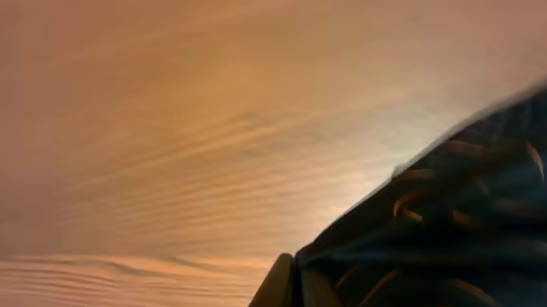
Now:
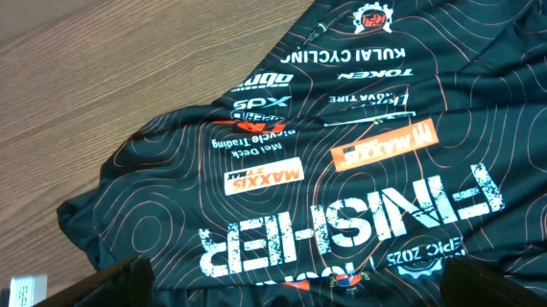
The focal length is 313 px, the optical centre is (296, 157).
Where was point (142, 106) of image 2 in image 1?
[298, 48]
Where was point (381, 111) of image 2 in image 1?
out of view
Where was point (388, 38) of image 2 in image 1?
out of view
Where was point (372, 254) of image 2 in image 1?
out of view
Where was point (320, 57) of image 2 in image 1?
out of view
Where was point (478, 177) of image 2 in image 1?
out of view
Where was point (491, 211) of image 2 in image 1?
out of view
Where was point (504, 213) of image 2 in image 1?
out of view
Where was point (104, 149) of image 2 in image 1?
[234, 97]
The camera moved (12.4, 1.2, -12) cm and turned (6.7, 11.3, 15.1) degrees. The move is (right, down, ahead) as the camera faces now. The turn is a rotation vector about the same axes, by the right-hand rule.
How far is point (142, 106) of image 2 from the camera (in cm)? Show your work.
Match in image 1: (298, 48)
Lens distortion: small
Without the rotation = (298, 48) rotated by (-6.7, -11.3, -15.1) degrees = (213, 96)
Disparity in x = 213 - 142 = 71 px
Pixels from centre = 213 - 296 = -83 px
Depth = (focal length * move right - pixels from centre * move ahead) / disparity = (313 * 12.4 - (-83) * (-12)) / 71 = (3881.2 - 996) / 71 = 2885.2 / 71 = 40.6 cm
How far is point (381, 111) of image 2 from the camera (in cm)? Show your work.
Match in image 1: out of view, so can't triangulate
Depth by eye ~ 32.3 cm
